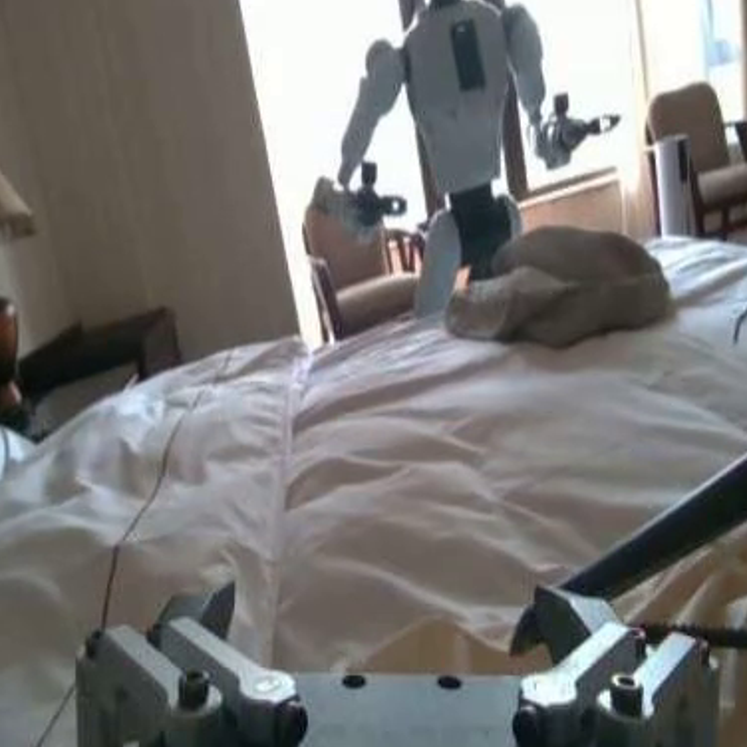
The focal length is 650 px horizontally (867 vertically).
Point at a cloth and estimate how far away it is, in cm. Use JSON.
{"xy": [565, 287], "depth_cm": 121.3}
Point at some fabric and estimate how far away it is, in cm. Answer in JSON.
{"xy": [388, 485], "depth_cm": 81.4}
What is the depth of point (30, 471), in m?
1.06
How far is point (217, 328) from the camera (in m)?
3.39
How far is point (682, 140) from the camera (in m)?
3.33
